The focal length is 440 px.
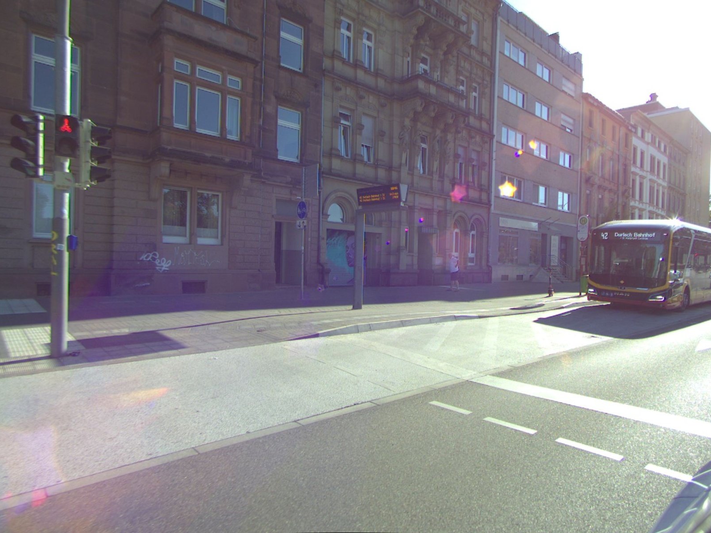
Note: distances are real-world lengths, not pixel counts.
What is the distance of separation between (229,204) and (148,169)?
9.60 ft

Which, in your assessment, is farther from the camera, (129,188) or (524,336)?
(129,188)

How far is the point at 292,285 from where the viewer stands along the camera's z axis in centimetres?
1796

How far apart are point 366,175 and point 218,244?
820cm

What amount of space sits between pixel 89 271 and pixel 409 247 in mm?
14546

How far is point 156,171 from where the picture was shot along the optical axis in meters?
13.5

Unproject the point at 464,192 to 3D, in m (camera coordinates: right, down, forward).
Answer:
(6.45, -4.24, 26.14)

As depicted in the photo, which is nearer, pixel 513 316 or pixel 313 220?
pixel 513 316

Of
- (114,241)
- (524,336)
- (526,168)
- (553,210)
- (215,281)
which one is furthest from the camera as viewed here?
(553,210)

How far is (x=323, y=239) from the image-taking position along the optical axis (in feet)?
62.7

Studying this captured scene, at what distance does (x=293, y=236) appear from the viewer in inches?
764

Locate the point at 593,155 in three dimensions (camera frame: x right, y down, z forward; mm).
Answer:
(20695, -9327, 38563)

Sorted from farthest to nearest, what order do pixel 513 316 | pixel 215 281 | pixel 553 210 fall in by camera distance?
1. pixel 553 210
2. pixel 215 281
3. pixel 513 316

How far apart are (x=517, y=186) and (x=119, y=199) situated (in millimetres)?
25332

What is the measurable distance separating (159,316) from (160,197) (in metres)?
5.99

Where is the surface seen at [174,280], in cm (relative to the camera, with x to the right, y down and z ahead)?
(-598, 44, 1452)

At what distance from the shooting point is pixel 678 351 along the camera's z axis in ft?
26.8

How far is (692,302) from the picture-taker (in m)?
16.8

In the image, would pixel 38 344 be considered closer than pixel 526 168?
Yes

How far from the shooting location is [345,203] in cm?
2017

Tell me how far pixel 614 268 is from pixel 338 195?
1127 centimetres

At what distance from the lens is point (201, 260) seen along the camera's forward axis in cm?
1521

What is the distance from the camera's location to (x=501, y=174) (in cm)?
2864
